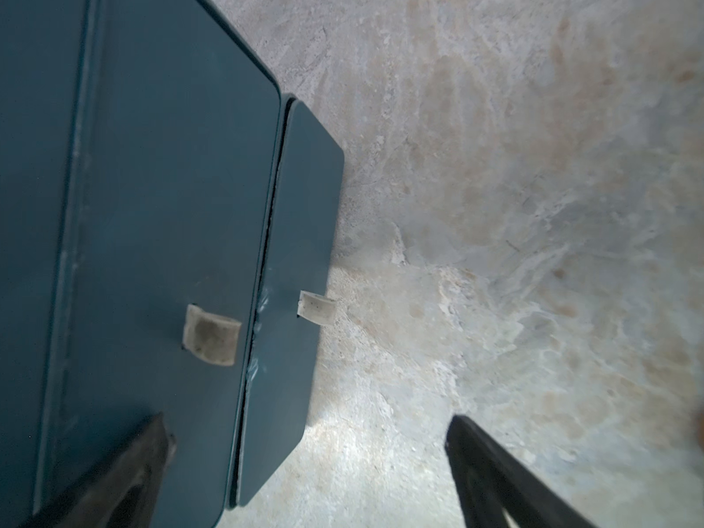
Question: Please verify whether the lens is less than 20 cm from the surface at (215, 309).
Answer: yes

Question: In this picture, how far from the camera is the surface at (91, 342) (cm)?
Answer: approx. 6.6 cm

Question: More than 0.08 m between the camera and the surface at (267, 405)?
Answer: yes

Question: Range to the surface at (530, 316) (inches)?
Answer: approx. 6.6 in

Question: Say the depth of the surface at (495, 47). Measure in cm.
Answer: approx. 17.8 cm

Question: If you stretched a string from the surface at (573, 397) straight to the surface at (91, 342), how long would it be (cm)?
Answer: approx. 20.1 cm

